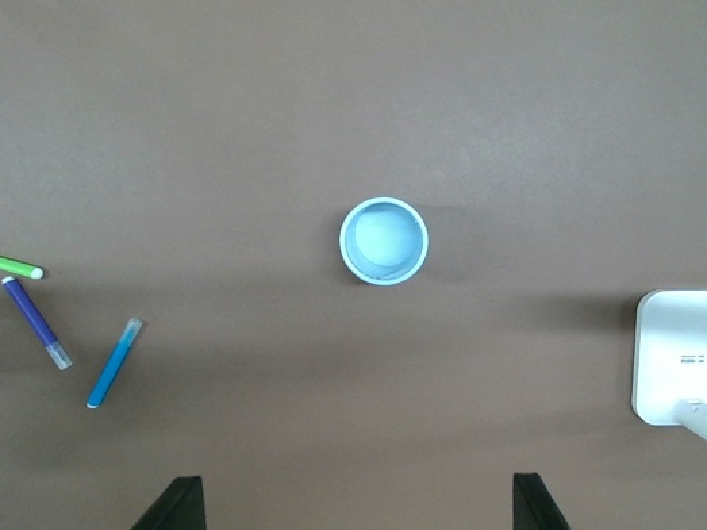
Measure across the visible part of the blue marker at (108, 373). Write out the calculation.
True size ≈ 12.9 cm
Edge pixels: (91, 407), (137, 320)
Size in pixels = √((137 - 91)² + (407 - 320)²) = 98 px
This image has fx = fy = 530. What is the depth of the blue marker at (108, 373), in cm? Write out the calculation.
Depth = focal length × true size / size in pixels = 530 × 12.9 / 98 = 69.8 cm
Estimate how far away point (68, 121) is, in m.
0.62
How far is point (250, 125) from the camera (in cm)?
61.2
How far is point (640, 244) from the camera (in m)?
0.62
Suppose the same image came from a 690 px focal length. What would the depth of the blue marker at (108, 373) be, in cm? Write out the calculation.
Depth = focal length × true size / size in pixels = 690 × 12.9 / 98 = 90.8 cm
